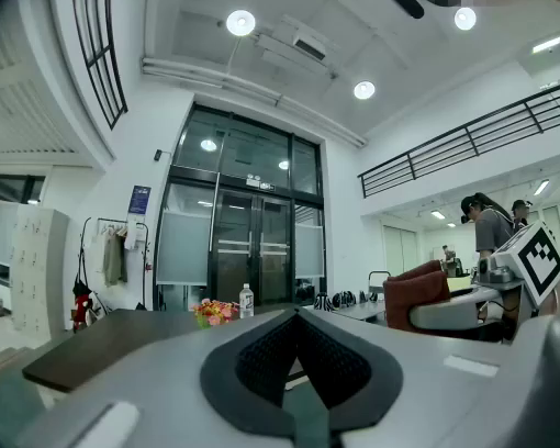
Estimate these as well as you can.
the flower pot @ (210, 311) range from camera: 0.5 m
real distance the spot at (428, 122) to the flower pot @ (210, 311): 5.3 m
line length the spot at (237, 253) to the spot at (203, 175): 1.6 m
proximity winner the spot at (203, 175) vs the spot at (276, 100): The spot at (203, 175)
the spot at (428, 122) distance from lens: 2.8 m
farther from viewpoint the spot at (196, 226) vs the spot at (248, 192): The spot at (248, 192)
3D distance between the spot at (248, 192) and the spot at (297, 185): 1.3 m
